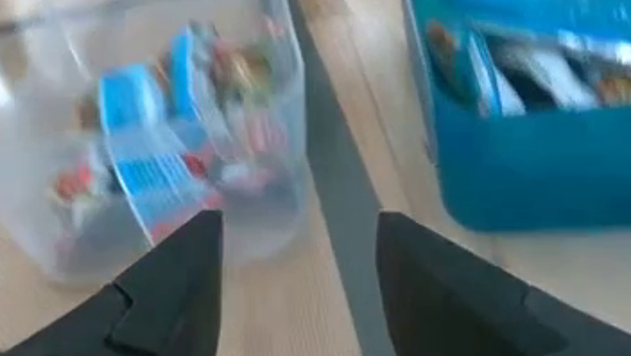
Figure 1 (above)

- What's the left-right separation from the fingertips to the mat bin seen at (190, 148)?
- left: 3.0 cm
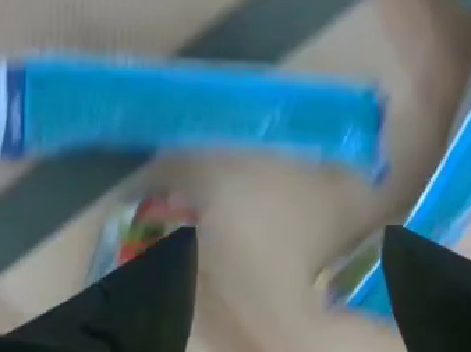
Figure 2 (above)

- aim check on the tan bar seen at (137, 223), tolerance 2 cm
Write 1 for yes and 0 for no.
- 0
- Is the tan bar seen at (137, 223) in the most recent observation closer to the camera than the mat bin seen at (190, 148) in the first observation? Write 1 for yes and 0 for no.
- 1
